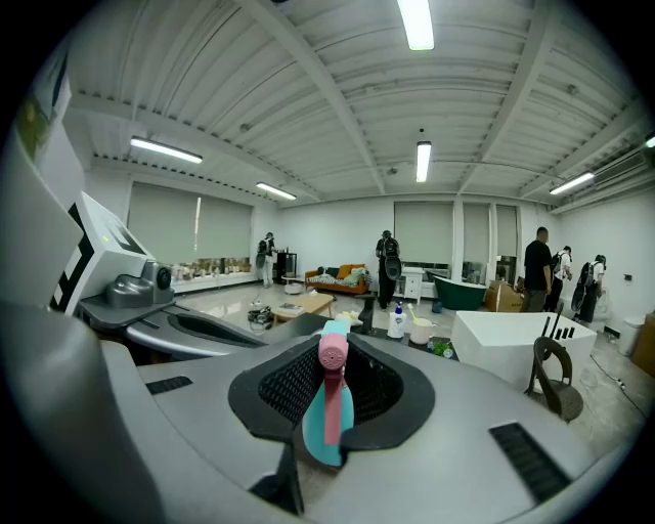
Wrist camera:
the camera and pixel (450, 212) more than 600 centimetres apart?
(A) Yes
(B) No
(B) No
Find the depth of pixel (233, 158).
(A) 204 centimetres
(B) 403 centimetres
(A) 204 centimetres
Is pixel (238, 228) nearer the camera than pixel (441, 198), or is it the reverse?
(A) pixel (238, 228)
(B) pixel (441, 198)
(B) pixel (441, 198)
how about pixel (210, 206), is it farther than 600 centimetres from the camera
(A) Yes
(B) No
(B) No
